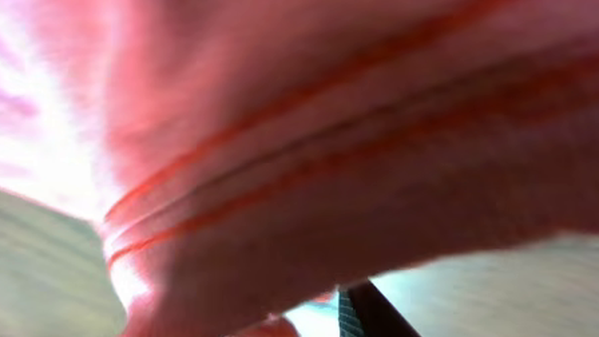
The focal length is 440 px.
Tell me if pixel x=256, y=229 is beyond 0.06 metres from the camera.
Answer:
Yes
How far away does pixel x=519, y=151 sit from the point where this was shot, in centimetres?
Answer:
11.0 centimetres
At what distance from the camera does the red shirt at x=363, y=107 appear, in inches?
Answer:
4.5 inches
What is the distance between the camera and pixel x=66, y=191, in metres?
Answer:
0.161 metres
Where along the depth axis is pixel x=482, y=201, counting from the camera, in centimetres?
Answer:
11.6 centimetres
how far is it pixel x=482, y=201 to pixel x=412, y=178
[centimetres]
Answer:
1.9 centimetres
